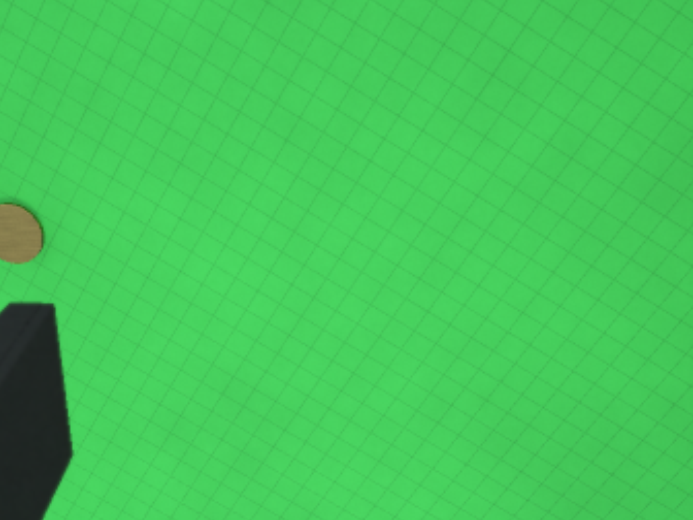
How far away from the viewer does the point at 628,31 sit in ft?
0.849

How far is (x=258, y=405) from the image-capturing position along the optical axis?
328 mm

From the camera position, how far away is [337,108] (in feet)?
0.920

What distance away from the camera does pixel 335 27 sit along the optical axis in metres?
0.270

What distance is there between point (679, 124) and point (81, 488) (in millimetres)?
252

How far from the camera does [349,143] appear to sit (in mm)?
284

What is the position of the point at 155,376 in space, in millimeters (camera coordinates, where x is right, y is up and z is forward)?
(-68, -41, 329)

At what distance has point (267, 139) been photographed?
0.943ft

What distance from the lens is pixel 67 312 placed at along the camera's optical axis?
12.75 inches

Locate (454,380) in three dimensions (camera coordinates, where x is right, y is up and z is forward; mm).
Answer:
(37, -41, 312)

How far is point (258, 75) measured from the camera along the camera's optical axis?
0.280m

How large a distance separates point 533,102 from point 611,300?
7.0cm

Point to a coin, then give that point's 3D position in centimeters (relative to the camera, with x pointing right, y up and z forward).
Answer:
(13, 232), at (-11.3, 1.0, 31.2)
